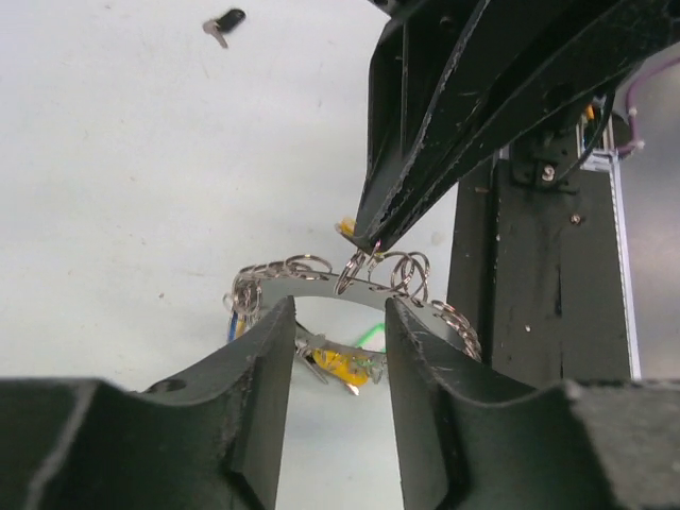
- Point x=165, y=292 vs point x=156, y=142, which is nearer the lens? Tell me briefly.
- Measured from the camera, the closer of point x=165, y=292 and point x=156, y=142 is point x=165, y=292.
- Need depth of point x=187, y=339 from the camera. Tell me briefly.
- Relative to the camera, point x=187, y=339 sits at a depth of 352 millimetres.
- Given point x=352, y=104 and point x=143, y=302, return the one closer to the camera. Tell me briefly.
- Comparing point x=352, y=104 with point x=143, y=302, the nearer to the camera is point x=143, y=302.
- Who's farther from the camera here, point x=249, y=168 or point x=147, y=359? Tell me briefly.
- Of point x=249, y=168 and point x=147, y=359, the camera is farther from point x=249, y=168.
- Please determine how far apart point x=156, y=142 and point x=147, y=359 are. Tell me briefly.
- Point x=156, y=142 and point x=147, y=359 sit about 232 millimetres from each other.
